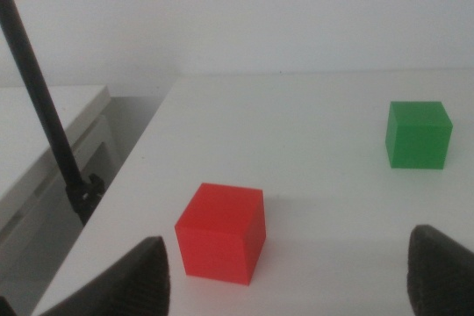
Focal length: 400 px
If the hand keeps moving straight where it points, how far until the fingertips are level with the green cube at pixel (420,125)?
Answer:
Roughly 258 mm ahead of the tips.
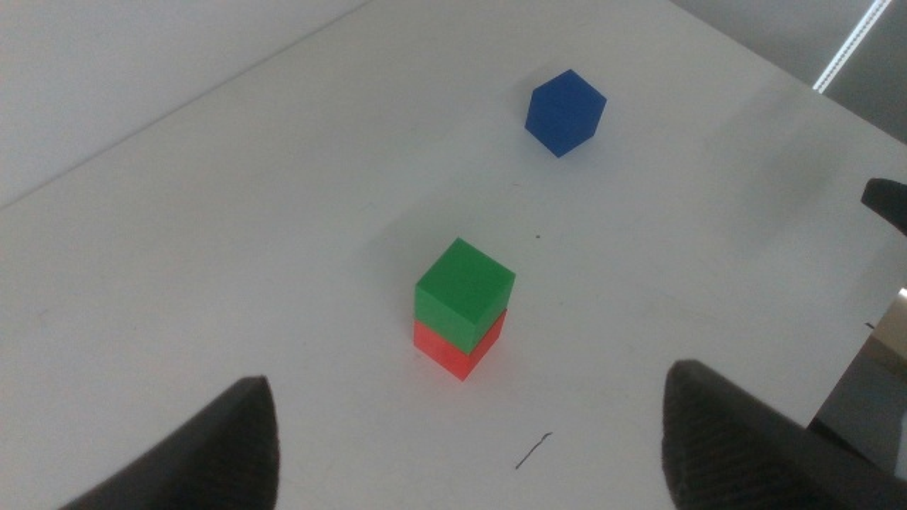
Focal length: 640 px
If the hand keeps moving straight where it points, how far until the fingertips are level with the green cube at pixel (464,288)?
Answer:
Roughly 290 mm ahead of the tips.
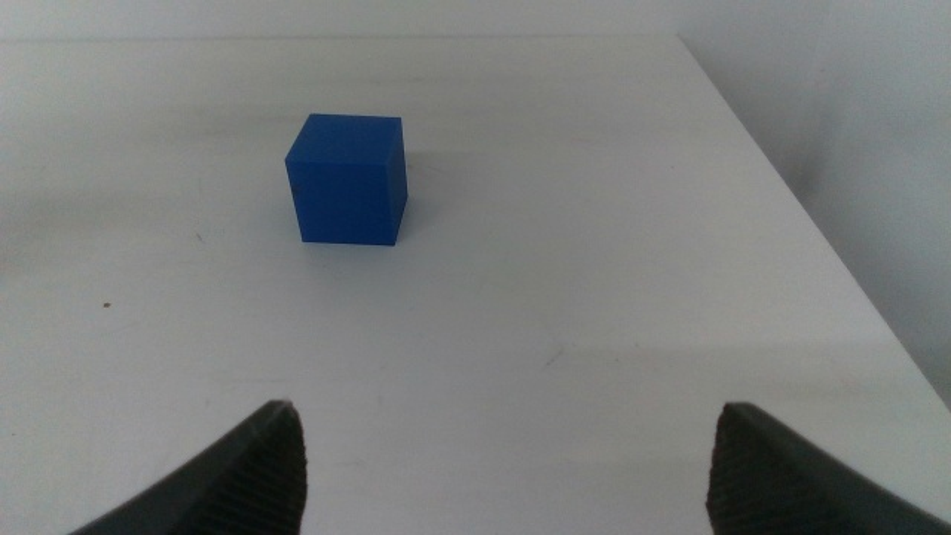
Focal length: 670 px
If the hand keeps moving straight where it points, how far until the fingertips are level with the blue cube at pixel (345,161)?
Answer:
Roughly 232 mm ahead of the tips.
